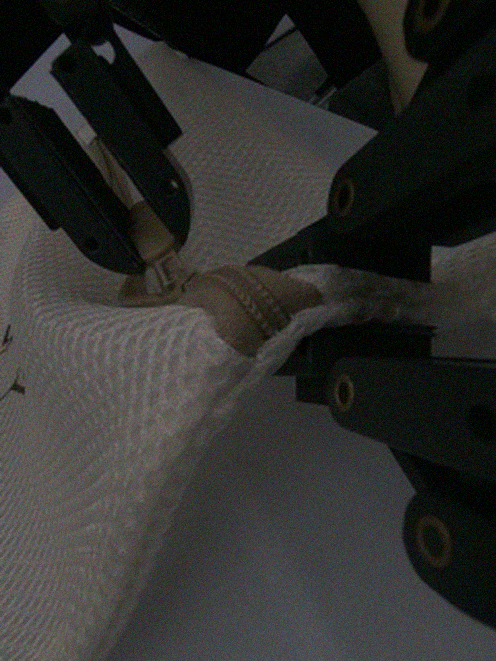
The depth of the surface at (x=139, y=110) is 9.0 cm.
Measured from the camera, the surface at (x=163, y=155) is 9.2 cm away.
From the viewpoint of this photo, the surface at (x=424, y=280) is 8.2 cm away.
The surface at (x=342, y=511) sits 10.0 cm from the camera.
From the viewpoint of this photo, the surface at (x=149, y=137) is 8.9 cm away.
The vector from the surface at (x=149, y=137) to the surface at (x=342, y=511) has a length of 8.9 cm.
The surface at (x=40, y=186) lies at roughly 9.5 cm from the camera.
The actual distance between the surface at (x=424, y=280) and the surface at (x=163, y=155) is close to 5.6 cm.
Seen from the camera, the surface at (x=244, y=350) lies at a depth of 7.2 cm.
